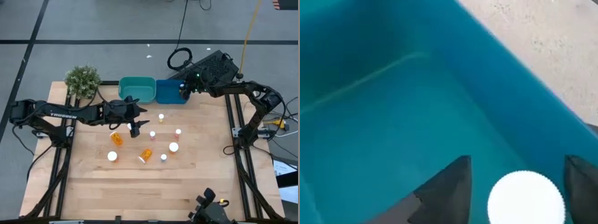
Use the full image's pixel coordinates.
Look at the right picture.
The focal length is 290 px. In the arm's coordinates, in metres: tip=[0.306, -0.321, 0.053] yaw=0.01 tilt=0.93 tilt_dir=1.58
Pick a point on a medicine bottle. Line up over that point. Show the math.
Medicine bottle: at (526, 211)
Where the gripper would land: (508, 208)
Gap right in the picture ≈ 0.001 m
Gap up in the picture ≈ -0.019 m
Picture right, in the arm's axes = (cos(yaw), sin(yaw)) = (cos(0.01), sin(0.01)) = (1.000, 0.010)
Picture up, in the arm's axes = (-sin(yaw), cos(yaw)) = (-0.010, 1.000)
Move = gap right × picture right + gap up × picture up = 0.001 × (1.000, 0.010) + (-0.019) × (-0.010, 1.000) = (0.001, -0.019) m
Target = tip + move = (0.306, -0.321) + (0.001, -0.019) = (0.307, -0.340) m
Length of the move = √(0.001² + (-0.019)²) = 0.019 m
Lined up to begin with (within 0.02 m)? 0.019 < 0.02, so yes
